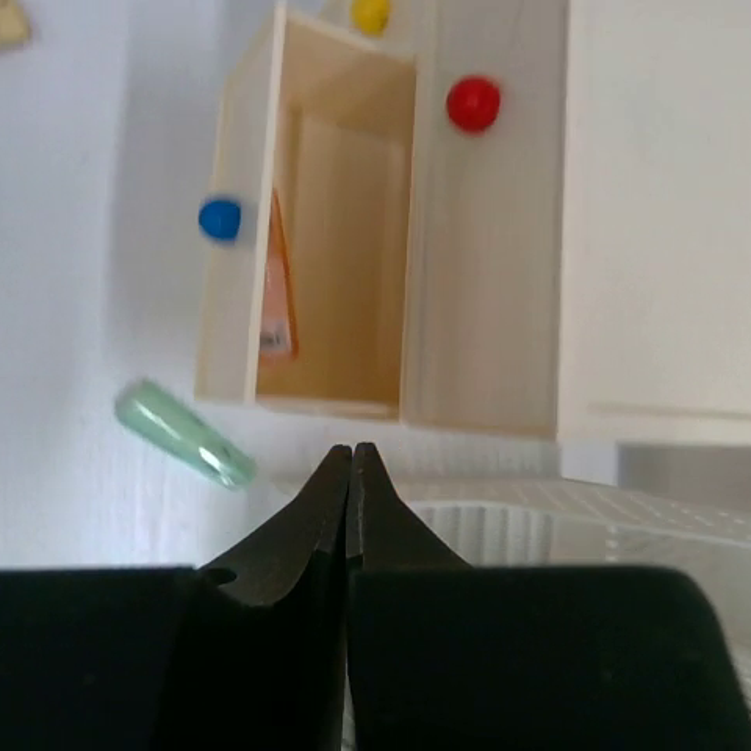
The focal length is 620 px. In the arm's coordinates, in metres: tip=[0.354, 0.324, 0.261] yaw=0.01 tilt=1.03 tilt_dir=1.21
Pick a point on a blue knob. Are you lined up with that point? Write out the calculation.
Blue knob: pixel (222, 212)
Where the gripper would land if lowered straight down: (161, 437)
Gap right in the picture ~ -0.002 m
Gap up in the picture ~ 0.090 m
Picture right, in the arm's axes = (cos(yaw), sin(yaw)) = (cos(0.01), sin(0.01)) = (1.000, 0.010)
Picture up, in the arm's axes = (-sin(yaw), cos(yaw)) = (-0.010, 1.000)
Move = gap right * picture right + gap up * picture up = -0.002 * (1.000, 0.010) + 0.090 * (-0.010, 1.000) = (-0.003, 0.090) m
Goal = tip + move = (0.354, 0.324) + (-0.003, 0.090) = (0.351, 0.414) m
Distance to move = sqrt((-0.003)**2 + 0.090**2) = 0.090 m
Lined up (within 0.02 m)? 0.090 >= 0.02, so no
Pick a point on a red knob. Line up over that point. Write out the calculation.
Red knob: pixel (476, 97)
Where the gripper would land if lowered straight down: (161, 437)
Gap right in the picture ~ 0.057 m
Gap up in the picture ~ 0.114 m
Picture right, in the arm's axes = (cos(yaw), sin(yaw)) = (cos(0.01), sin(0.01)) = (1.000, 0.010)
Picture up, in the arm's axes = (-sin(yaw), cos(yaw)) = (-0.010, 1.000)
Move = gap right * picture right + gap up * picture up = 0.057 * (1.000, 0.010) + 0.114 * (-0.010, 1.000) = (0.056, 0.115) m
Goal = tip + move = (0.354, 0.324) + (0.056, 0.115) = (0.410, 0.439) m
Distance to move = sqrt(0.056**2 + 0.115**2) = 0.128 m
Lined up before moving (within 0.02 m)? 0.128 >= 0.02, so no
